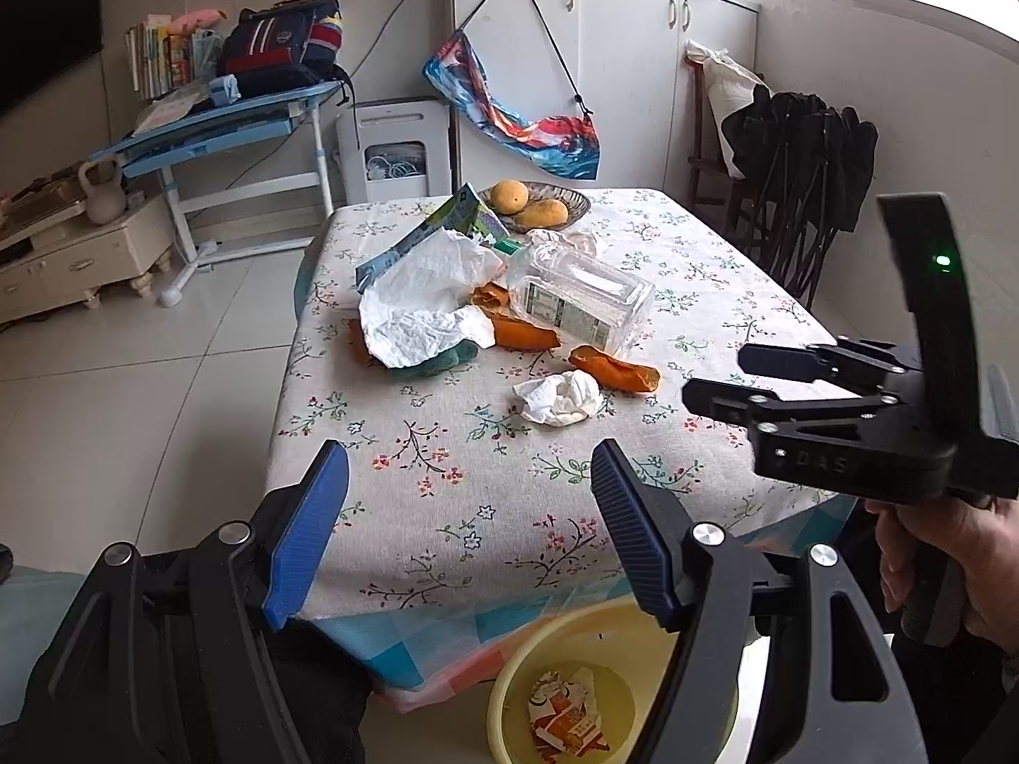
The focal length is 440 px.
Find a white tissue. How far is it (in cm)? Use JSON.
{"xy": [569, 398], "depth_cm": 27.0}
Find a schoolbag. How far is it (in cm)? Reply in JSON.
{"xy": [280, 48], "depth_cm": 85.9}
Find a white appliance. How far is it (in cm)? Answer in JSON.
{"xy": [401, 156], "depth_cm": 131.9}
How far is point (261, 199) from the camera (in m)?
1.48
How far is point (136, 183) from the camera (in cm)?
121.7
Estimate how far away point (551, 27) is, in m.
1.09
